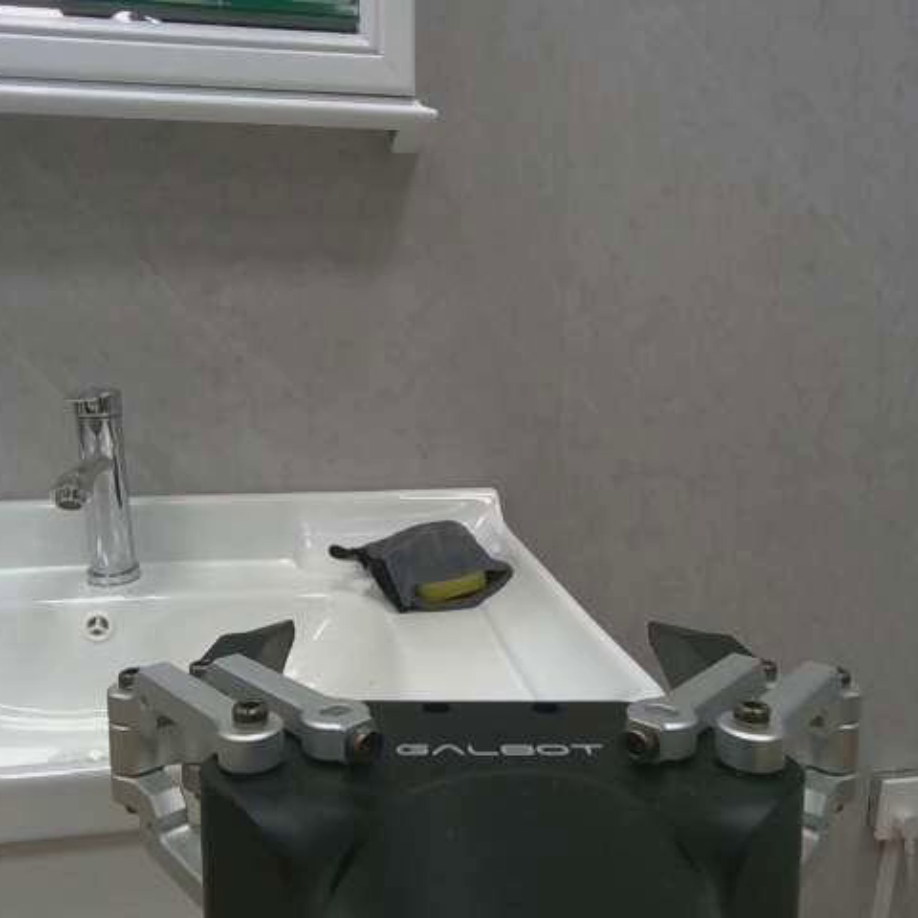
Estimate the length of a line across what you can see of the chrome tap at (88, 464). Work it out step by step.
Physical size ≈ 19.3 cm
Opposite edges: (80, 390), (101, 584)
Apparent size = sqrt((101 - 80)^2 + (584 - 390)^2) = 195 px
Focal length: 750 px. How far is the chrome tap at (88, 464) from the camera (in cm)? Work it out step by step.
Depth = focal length * physical size / apparent size = 750 * 19.3 / 195 = 74.2 cm
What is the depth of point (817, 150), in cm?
85.5
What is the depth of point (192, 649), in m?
0.69
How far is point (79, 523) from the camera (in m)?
0.78
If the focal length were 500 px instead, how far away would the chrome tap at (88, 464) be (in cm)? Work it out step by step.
Depth = focal length * physical size / apparent size = 500 * 19.3 / 195 = 49.5 cm
